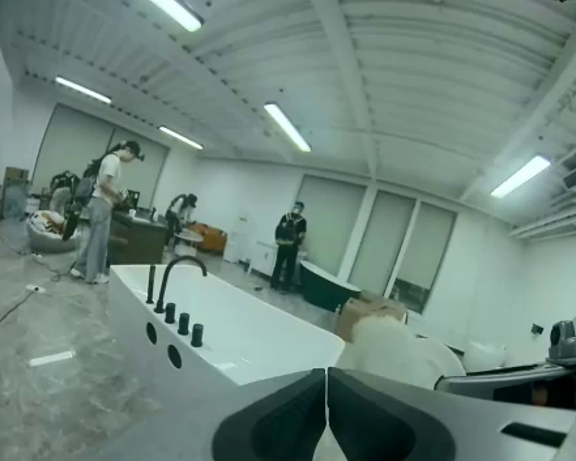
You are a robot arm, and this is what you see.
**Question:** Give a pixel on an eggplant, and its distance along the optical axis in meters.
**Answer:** I don't see any eggplant in this image.

**Question:** Give a pixel on any bathtub, and its distance along the optical axis in meters.
**Answer:** [227, 328], 1.3 metres

